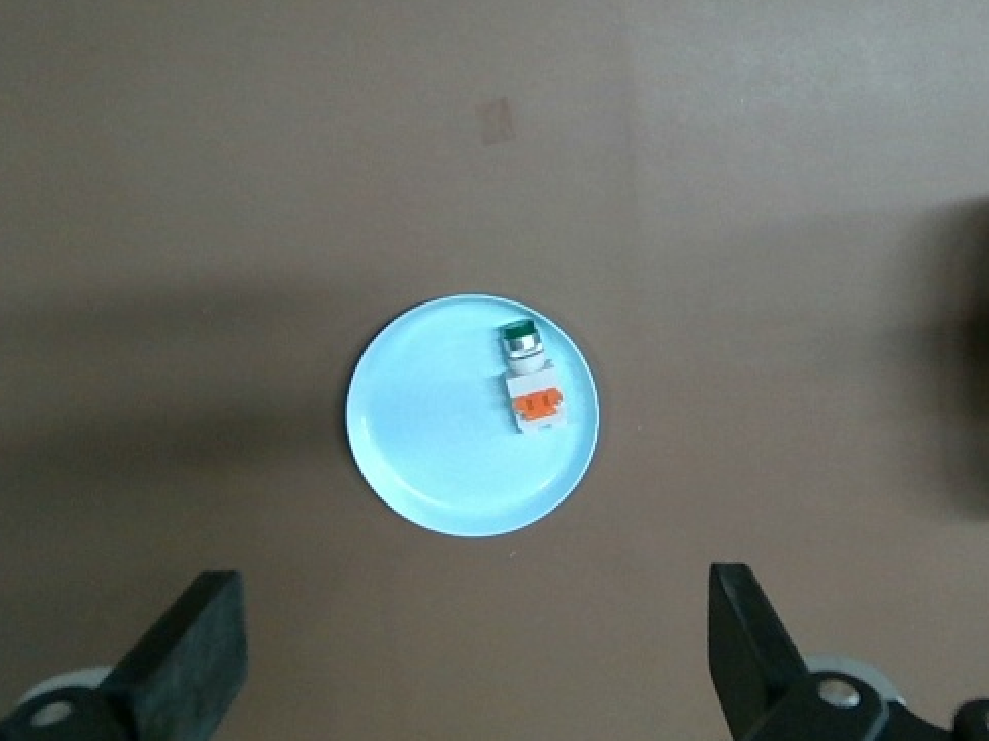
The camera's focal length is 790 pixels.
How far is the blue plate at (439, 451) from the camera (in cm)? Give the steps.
True size ~ 18.3 cm
Opposite edges: (348, 415), (598, 415)
Size in the image = 598 - 348 = 250 px
Depth = focal length * true size / size in the image = 790 * 18.3 / 250 = 57.8 cm
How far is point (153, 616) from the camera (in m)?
0.609
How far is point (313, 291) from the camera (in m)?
0.573
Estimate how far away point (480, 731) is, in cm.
63.3
